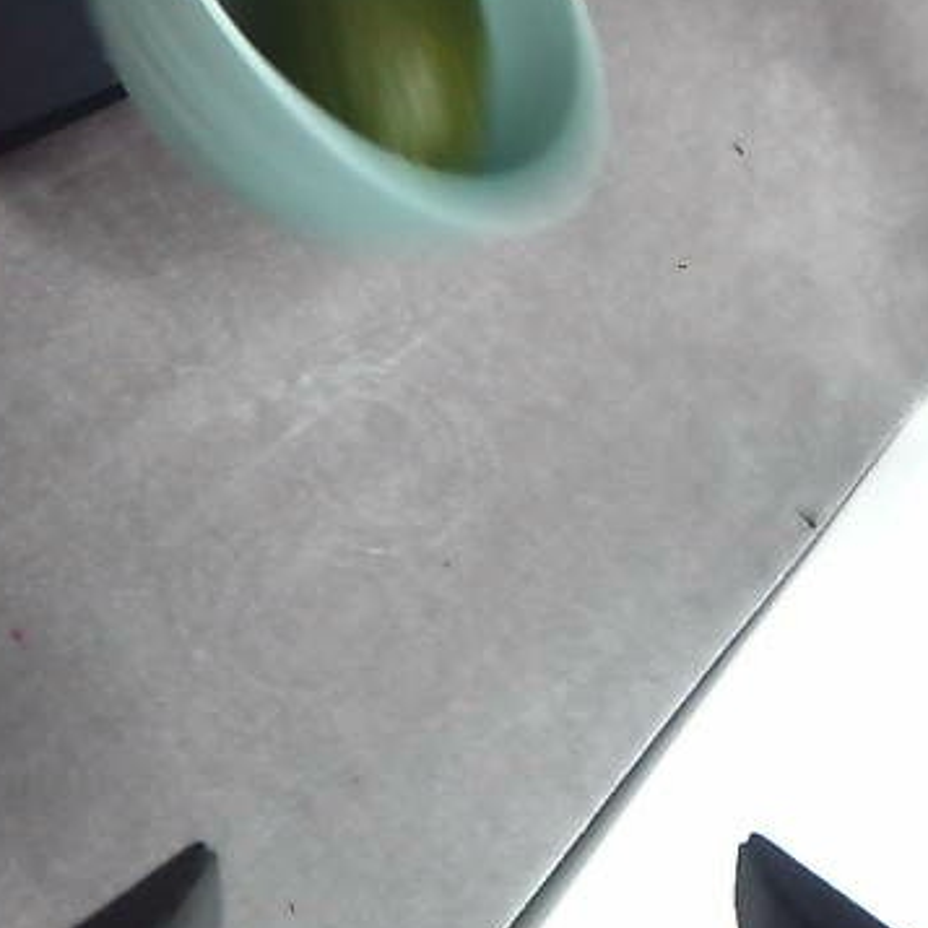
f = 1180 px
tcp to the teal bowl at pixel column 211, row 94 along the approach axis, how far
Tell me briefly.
Approximately 15.1 centimeters.
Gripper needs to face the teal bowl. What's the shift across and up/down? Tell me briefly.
I'd say 5.5 centimeters to the left and 8.1 centimeters up.
